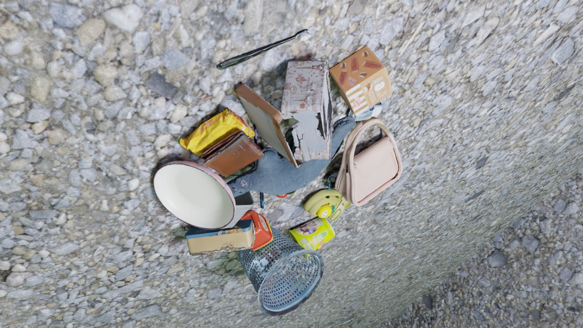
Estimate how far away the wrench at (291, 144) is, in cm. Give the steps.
Edge pixels: (292, 128), (283, 198)
Actual span across the view ≈ 18.0 cm
Span in pixels = √((292 - 283)² + (198 - 128)²) = 71 px
Focal length ≈ 420 px
Distance = focal length × actual span / span in pixels = 420 × 18.0 / 71 = 106.5 cm
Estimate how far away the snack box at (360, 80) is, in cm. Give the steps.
Edge pixels: (346, 57), (377, 103)
Actual span across the view ≈ 11.6 cm
Span in pixels = √((377 - 346)² + (103 - 57)²) = 55 px
Distance = focal length × actual span / span in pixels = 420 × 11.6 / 55 = 88.6 cm
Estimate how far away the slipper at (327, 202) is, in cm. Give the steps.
Edge pixels: (335, 189), (312, 215)
Actual span across the view ≈ 10.4 cm
Span in pixels = √((335 - 312)² + (215 - 189)²) = 35 px
Distance = focal length × actual span / span in pixels = 420 × 10.4 / 35 = 124.8 cm
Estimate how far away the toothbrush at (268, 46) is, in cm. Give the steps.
Edge pixels: (216, 68), (308, 31)
Actual span across the view ≈ 17.9 cm
Span in pixels = √((308 - 216)² + (68 - 31)²) = 99 px
Distance = focal length × actual span / span in pixels = 420 × 17.9 / 99 = 75.9 cm
